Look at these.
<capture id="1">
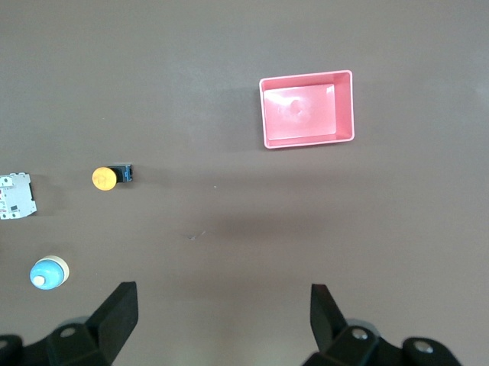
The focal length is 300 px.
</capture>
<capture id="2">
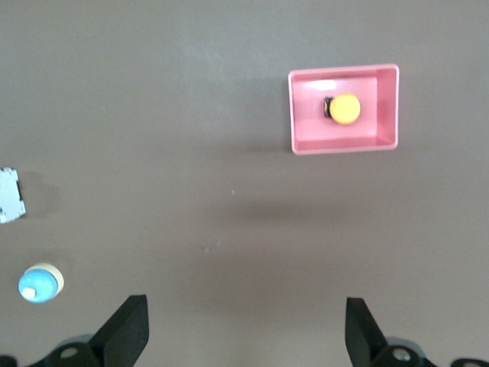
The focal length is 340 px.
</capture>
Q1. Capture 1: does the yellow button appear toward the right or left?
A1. Left.

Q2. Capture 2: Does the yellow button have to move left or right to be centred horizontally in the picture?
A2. Left.

